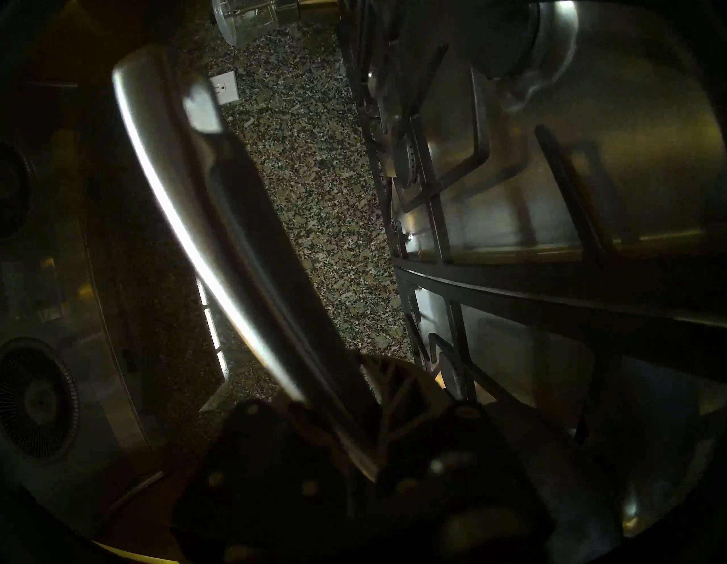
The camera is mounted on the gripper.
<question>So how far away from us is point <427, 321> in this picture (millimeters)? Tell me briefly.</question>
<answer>Along the camera's viewing axis, point <427, 321> is 364 mm out.</answer>
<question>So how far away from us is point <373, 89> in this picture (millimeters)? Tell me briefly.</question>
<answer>Along the camera's viewing axis, point <373, 89> is 343 mm out.</answer>
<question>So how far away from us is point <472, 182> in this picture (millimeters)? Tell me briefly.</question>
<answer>Along the camera's viewing axis, point <472, 182> is 172 mm out.</answer>
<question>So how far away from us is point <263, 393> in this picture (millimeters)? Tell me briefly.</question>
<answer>Along the camera's viewing axis, point <263, 393> is 552 mm out.</answer>
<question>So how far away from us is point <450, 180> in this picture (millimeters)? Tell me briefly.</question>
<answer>Along the camera's viewing axis, point <450, 180> is 196 mm out.</answer>
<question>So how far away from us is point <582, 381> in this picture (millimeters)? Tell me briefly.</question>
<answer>Along the camera's viewing axis, point <582, 381> is 110 mm out.</answer>
